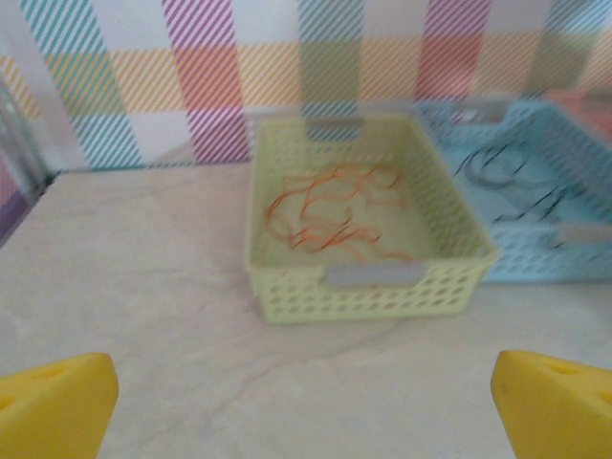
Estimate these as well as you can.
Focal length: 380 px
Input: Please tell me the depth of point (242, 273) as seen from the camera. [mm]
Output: 408 mm.
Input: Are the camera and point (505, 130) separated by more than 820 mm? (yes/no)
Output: no
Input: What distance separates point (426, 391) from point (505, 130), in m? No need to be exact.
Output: Best guess: 0.44 m.
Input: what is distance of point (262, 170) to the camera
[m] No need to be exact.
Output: Its depth is about 0.47 m.
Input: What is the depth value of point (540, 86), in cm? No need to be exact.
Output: Around 58 cm.
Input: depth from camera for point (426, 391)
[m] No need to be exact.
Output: 0.30 m or so.
